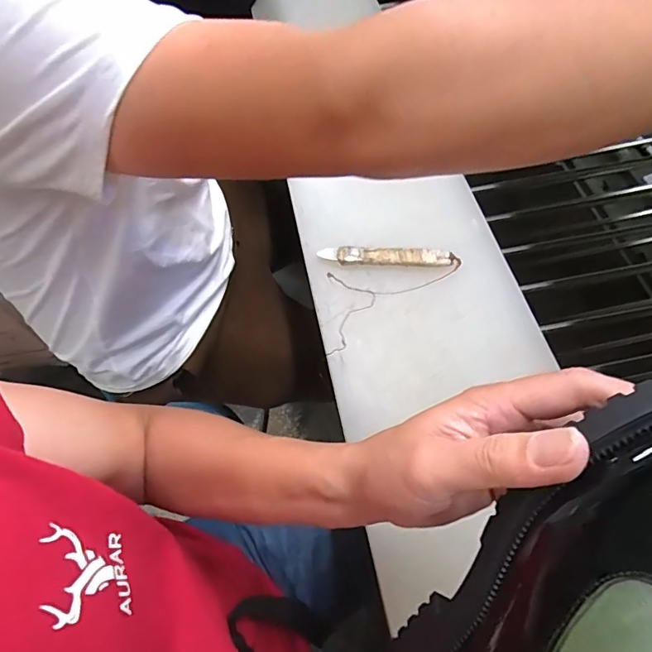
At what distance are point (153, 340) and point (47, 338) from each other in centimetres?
14.3

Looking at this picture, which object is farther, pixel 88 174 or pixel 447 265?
pixel 447 265

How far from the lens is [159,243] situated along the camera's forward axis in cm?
56.5

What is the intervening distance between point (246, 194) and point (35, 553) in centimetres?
66.5

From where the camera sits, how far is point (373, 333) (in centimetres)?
54.5

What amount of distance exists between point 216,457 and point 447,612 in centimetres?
18.9

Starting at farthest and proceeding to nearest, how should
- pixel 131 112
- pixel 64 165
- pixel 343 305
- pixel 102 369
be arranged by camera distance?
pixel 102 369, pixel 343 305, pixel 64 165, pixel 131 112

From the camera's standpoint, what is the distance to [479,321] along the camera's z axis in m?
0.55

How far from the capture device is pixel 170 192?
21.39 inches

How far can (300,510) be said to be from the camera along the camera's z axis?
30.8 cm

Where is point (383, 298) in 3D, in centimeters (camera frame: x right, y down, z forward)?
(6.9, -3.3, 56.1)

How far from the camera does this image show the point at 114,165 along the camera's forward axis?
0.33m

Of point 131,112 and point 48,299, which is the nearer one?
point 131,112

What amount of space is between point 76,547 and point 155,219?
0.38m

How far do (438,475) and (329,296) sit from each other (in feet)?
1.22

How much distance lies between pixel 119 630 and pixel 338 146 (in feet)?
0.99

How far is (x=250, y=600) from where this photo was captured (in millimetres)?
433

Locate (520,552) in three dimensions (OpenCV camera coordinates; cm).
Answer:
(8.2, 9.6, 19.9)

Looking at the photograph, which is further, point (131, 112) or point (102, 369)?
point (102, 369)

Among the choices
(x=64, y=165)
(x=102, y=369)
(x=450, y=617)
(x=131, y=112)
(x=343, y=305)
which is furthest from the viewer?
(x=102, y=369)

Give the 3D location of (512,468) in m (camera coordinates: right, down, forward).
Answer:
(0.077, 0.059, 0.193)

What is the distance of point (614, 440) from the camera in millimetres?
182

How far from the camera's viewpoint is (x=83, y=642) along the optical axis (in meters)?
0.24
